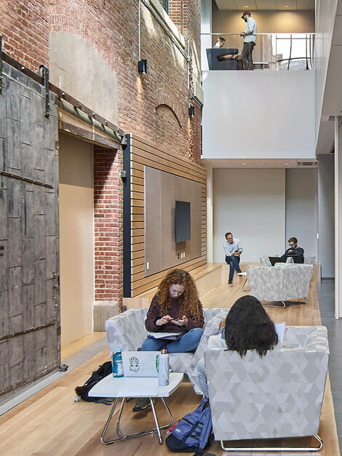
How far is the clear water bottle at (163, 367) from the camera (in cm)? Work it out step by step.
Endpoints: (162, 349), (163, 386)
Actual size ≈ 26.1 cm
Size in pixels = √((163 - 162)² + (386 - 349)²) = 37 px
Focal length ≈ 620 px
Depth = focal length × actual size / size in pixels = 620 × 26.1 / 37 = 437.4 cm
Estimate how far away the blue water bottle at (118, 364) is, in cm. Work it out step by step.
Endpoints: (117, 346), (119, 377)
Actual size ≈ 22.5 cm
Size in pixels = √((119 - 117)² + (377 - 346)²) = 31 px
Depth = focal length × actual size / size in pixels = 620 × 22.5 / 31 = 450.0 cm
